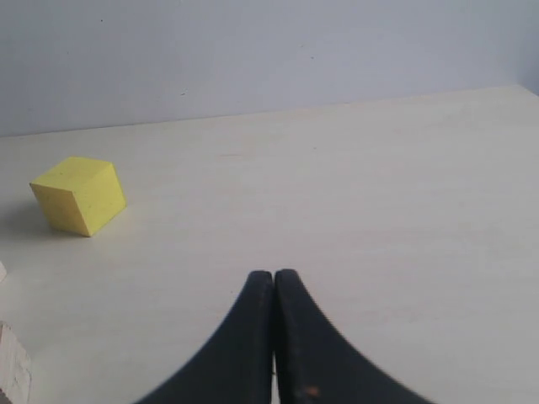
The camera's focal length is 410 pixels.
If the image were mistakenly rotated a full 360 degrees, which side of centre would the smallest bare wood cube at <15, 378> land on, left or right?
left
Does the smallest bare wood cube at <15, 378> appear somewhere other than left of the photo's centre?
no
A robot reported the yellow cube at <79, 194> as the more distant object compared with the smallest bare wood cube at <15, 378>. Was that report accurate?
yes
